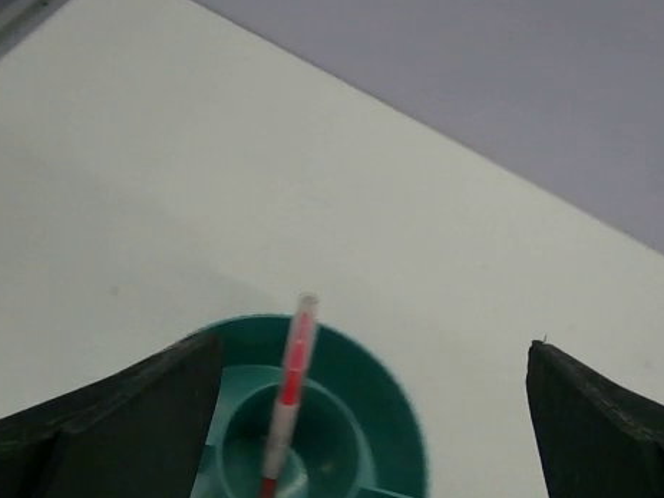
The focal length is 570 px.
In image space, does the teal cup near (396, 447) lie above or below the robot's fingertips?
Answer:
Below.
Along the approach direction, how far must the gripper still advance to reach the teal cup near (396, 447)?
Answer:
0.043 meters.
